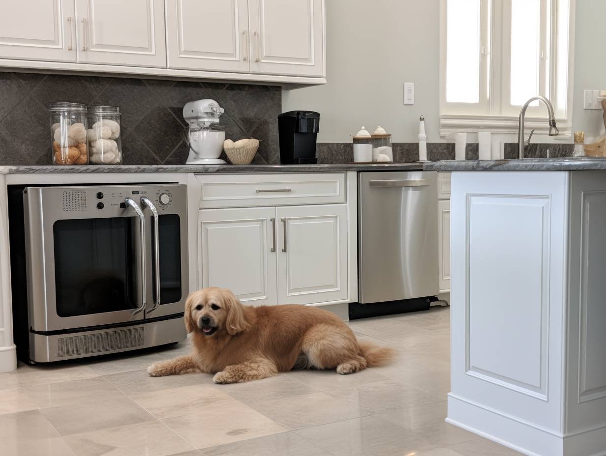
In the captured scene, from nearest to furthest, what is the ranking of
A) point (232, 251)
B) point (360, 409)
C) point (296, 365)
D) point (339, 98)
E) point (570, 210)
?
1. point (570, 210)
2. point (360, 409)
3. point (296, 365)
4. point (232, 251)
5. point (339, 98)

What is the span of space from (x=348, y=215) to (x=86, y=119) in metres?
1.43

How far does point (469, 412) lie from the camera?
211cm

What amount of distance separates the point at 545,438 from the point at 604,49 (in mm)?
4357

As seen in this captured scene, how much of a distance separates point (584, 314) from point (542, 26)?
12.5 ft

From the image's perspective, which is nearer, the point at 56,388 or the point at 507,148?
the point at 56,388

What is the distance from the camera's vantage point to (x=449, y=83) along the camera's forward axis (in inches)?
189

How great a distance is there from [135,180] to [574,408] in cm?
207

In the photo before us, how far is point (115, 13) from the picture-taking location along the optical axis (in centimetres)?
332

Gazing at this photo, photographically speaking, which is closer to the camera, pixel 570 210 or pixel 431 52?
pixel 570 210

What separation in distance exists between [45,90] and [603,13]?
4171 mm

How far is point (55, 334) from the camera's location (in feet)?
9.49

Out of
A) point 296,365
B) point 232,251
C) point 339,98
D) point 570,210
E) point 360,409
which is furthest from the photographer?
point 339,98

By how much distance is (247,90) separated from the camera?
4.05 m

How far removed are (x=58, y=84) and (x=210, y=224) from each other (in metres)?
1.07

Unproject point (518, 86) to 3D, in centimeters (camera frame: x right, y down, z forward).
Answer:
(157, -103, 507)

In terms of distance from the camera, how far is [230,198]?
11.2 feet

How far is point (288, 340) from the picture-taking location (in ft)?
9.08

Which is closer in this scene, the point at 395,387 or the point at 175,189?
the point at 395,387

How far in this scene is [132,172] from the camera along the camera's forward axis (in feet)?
10.2

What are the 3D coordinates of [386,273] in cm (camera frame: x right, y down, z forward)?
(47, 26, 388)

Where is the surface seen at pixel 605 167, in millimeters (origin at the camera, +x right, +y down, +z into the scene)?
(762, -152, 1750)

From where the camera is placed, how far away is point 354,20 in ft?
14.4
